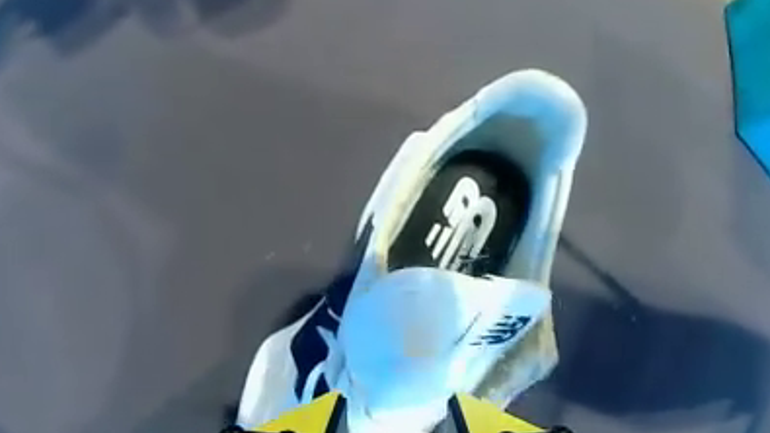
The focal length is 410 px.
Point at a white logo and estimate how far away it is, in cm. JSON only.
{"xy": [470, 213], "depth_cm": 21.7}
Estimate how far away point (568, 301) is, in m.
0.268
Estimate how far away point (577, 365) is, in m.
0.261
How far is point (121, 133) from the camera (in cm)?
22.2
